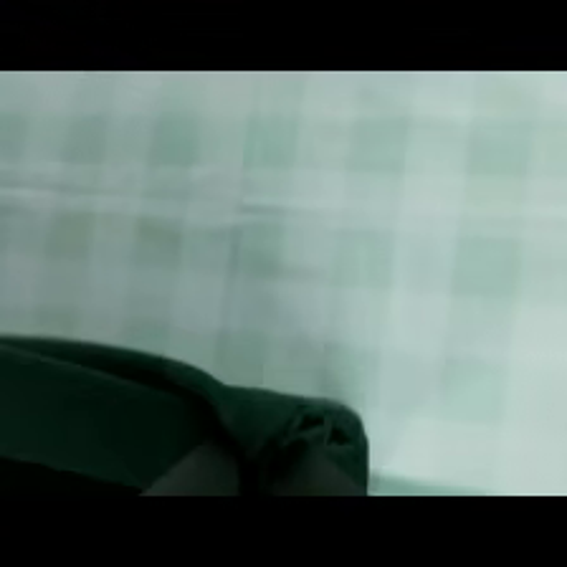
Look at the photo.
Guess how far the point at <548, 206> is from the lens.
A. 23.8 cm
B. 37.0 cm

B

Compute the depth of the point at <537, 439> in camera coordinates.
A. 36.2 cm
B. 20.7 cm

A

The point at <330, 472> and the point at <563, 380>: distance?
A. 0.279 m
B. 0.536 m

A

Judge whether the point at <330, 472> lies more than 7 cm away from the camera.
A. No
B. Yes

B

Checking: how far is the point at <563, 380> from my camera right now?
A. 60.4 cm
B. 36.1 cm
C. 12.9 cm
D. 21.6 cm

B

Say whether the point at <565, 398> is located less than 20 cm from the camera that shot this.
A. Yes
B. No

B

